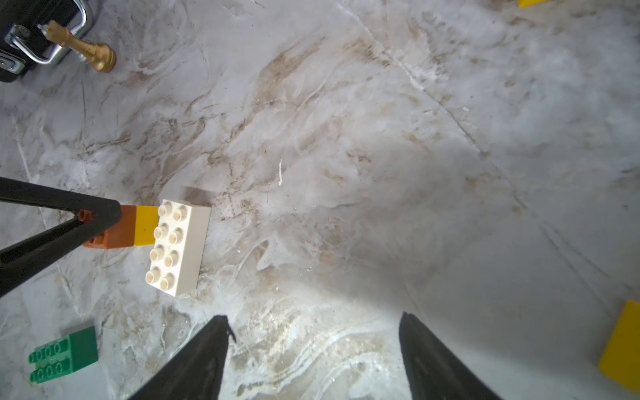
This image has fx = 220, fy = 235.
Q1. Tell me how far into the scene the spot at (439, 299) sits, measured from the camera.
A1. 0.122 m

Q2. From the spot at (173, 167), how far is the spot at (439, 299)?
A2. 0.226 m

Q3. Say how far the spot at (301, 264) is from the spot at (148, 164).
A3. 0.179 m

